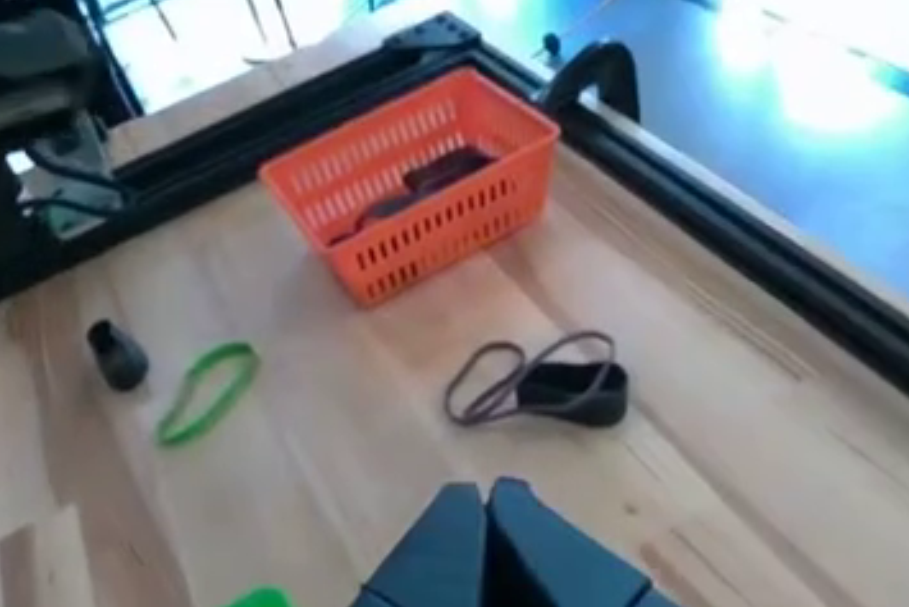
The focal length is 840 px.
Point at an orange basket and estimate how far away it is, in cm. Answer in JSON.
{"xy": [334, 178], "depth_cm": 52.7}
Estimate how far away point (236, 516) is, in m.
0.405
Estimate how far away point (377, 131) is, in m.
0.525
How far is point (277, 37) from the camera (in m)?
2.702
